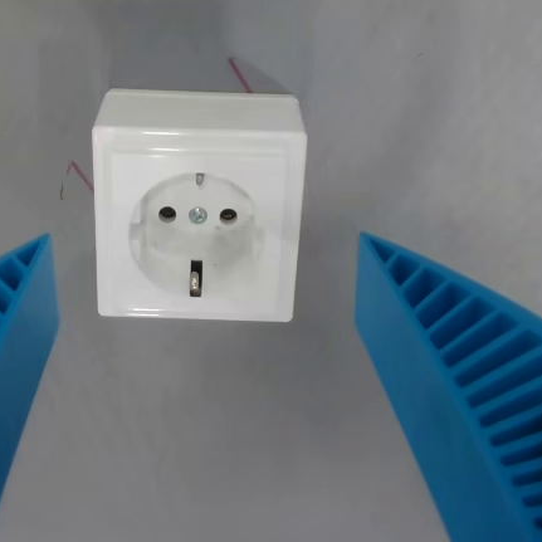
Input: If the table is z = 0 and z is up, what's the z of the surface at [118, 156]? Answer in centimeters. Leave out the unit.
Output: 5.0
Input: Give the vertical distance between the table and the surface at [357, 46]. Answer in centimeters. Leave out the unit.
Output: 0.0
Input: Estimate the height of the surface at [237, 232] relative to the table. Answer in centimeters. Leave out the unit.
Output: 3.6
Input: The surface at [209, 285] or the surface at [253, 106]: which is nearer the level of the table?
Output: surface at [253, 106]
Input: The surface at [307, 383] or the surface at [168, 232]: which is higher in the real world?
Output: surface at [168, 232]
